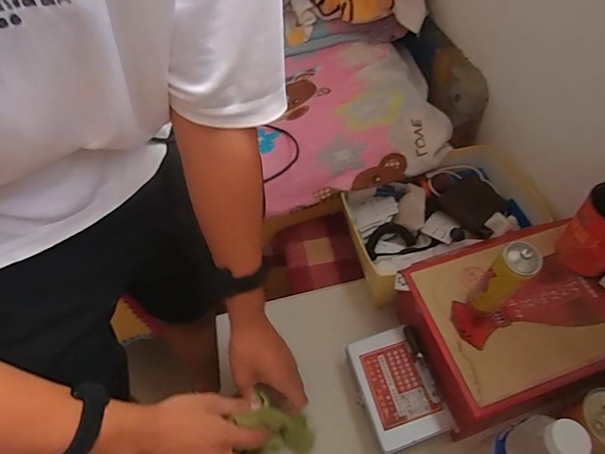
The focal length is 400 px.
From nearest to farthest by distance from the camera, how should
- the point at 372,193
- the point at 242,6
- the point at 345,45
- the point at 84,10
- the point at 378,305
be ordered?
the point at 84,10
the point at 242,6
the point at 378,305
the point at 372,193
the point at 345,45

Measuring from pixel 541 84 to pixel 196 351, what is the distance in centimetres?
80.6

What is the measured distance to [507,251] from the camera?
0.381m

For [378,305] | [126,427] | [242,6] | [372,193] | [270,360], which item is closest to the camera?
[242,6]

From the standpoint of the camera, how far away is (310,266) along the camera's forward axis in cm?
71.4

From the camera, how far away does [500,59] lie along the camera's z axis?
67.1cm

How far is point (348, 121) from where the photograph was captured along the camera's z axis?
728 mm

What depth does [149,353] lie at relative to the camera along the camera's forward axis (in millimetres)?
1025

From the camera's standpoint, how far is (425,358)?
1.706 feet

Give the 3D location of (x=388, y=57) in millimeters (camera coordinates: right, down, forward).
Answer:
(187, -367, 843)

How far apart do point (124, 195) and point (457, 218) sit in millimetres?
510

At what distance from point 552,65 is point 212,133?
0.480 meters

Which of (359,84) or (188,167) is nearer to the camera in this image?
(188,167)

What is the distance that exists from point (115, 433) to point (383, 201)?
0.511m

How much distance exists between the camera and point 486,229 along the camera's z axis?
64.6 centimetres

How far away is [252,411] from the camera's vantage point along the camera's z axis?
0.492 m

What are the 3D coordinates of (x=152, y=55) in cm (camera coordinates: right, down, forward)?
(-10.4, -12.1, 29.4)

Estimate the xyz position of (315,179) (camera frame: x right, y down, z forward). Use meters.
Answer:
(0.025, -0.082, 0.693)

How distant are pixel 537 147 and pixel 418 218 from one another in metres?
0.230

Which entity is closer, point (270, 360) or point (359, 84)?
point (270, 360)

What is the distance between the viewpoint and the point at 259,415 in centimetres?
49.6

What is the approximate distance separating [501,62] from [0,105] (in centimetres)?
71.0

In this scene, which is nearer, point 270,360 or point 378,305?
point 270,360
